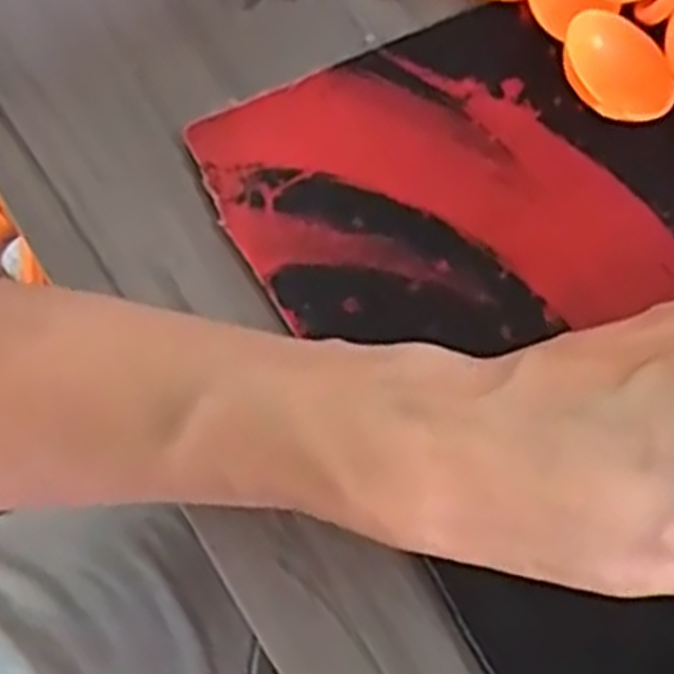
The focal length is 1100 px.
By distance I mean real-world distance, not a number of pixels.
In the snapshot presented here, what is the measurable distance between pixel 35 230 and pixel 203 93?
7.2 cm

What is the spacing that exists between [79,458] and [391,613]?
0.369ft

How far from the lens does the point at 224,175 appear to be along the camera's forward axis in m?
0.36

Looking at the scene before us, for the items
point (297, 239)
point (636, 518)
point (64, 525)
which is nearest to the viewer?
point (636, 518)

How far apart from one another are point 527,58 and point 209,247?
0.13 m

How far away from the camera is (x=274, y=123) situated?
1.203 ft

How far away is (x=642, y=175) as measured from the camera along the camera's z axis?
0.36m

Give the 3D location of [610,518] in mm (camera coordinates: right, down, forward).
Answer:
(56, 37, 223)

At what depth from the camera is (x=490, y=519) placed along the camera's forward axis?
0.23 meters

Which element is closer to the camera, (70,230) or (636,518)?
(636,518)

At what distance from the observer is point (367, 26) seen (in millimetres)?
379

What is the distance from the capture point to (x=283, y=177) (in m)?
0.36

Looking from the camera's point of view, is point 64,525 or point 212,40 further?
point 64,525

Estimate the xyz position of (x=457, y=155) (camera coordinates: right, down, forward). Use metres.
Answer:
(0.040, -0.060, 0.364)

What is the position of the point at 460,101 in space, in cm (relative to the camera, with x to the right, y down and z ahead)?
(4.2, -8.1, 37.3)

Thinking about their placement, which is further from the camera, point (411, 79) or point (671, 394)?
point (411, 79)

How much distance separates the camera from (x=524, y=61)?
1.223 feet

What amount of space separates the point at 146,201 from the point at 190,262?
0.03 m

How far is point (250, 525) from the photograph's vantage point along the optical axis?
324mm

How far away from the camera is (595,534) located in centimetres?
22.5

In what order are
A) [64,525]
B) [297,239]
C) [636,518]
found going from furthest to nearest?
[64,525] → [297,239] → [636,518]

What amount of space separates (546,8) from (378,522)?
21.5 centimetres
